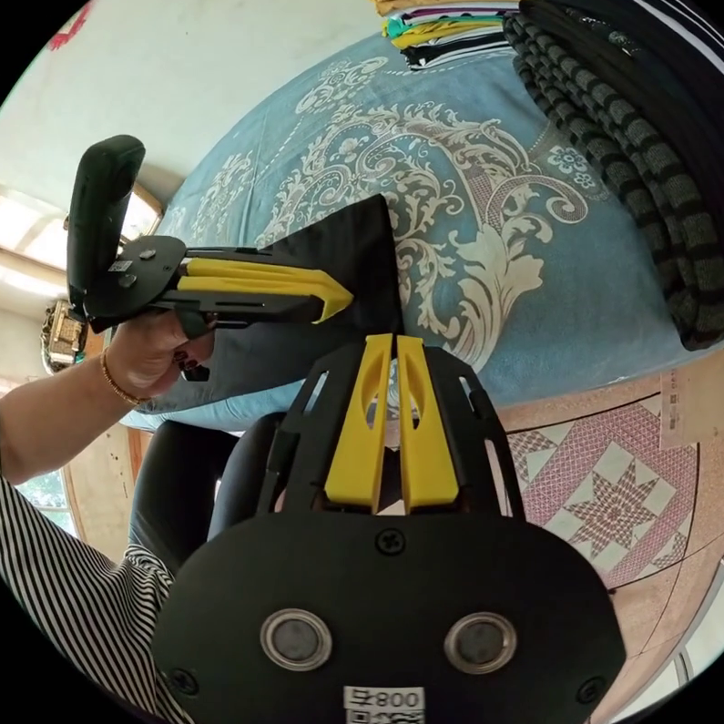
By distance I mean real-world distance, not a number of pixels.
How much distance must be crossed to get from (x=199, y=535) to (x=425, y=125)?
1098mm

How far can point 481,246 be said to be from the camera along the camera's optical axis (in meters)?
0.23

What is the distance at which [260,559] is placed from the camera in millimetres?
45

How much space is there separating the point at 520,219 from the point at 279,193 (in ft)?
1.49

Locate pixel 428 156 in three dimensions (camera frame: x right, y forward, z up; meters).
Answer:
(0.084, 0.273, 0.282)

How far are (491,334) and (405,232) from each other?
0.527 ft

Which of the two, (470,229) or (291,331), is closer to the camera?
(470,229)

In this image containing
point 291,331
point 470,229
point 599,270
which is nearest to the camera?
point 599,270

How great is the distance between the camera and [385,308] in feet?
0.92

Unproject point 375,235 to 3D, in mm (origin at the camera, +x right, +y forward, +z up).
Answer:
(15, 297, 158)

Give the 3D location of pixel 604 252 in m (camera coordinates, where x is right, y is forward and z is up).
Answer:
(0.233, 0.161, 0.104)

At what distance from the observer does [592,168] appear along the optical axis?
0.524 feet

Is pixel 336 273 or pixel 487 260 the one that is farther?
pixel 336 273

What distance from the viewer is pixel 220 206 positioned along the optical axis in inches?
24.32

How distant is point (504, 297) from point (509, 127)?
261 millimetres

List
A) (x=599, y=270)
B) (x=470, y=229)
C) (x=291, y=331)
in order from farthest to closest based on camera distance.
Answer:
1. (x=291, y=331)
2. (x=470, y=229)
3. (x=599, y=270)

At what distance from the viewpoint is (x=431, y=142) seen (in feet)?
0.89

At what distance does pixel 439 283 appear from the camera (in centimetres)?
25.3

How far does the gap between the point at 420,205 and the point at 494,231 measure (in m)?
0.10

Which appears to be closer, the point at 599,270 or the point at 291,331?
the point at 599,270

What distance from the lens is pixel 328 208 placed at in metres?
0.35

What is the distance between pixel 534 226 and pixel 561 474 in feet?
3.04

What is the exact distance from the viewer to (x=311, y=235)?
0.36 m
